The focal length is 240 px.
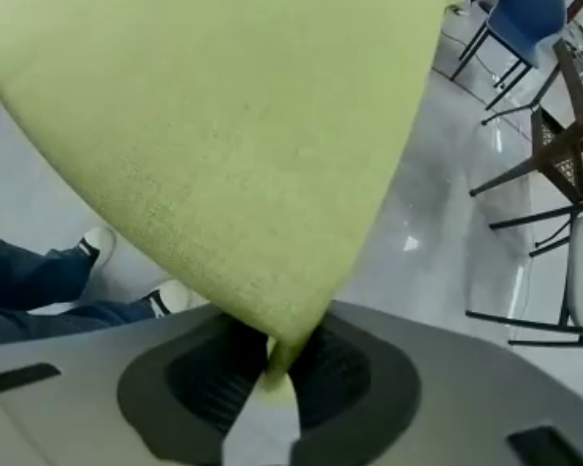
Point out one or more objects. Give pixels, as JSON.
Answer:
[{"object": "cloth", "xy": [208, 68]}]

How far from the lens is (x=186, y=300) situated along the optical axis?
84.4 centimetres

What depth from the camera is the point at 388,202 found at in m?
1.032

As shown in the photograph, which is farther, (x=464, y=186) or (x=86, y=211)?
(x=464, y=186)

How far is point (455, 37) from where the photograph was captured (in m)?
1.392

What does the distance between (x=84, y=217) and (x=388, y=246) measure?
4.297 feet

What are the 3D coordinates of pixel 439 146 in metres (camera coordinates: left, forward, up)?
(-0.801, 1.124, 0.427)

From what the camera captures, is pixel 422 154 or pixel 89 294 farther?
pixel 422 154

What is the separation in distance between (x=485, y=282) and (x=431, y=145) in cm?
74.2

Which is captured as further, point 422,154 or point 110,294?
point 422,154

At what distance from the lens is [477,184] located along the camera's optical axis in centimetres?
111.1

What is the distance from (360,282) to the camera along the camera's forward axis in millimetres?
959

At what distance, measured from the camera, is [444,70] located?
1261 millimetres

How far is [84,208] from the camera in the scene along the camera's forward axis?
851 millimetres

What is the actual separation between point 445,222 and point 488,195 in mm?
372

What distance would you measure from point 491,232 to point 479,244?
12.6cm

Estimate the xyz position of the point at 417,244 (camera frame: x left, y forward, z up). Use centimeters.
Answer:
(-54.9, 101.3, -6.6)

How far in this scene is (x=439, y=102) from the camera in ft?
3.910
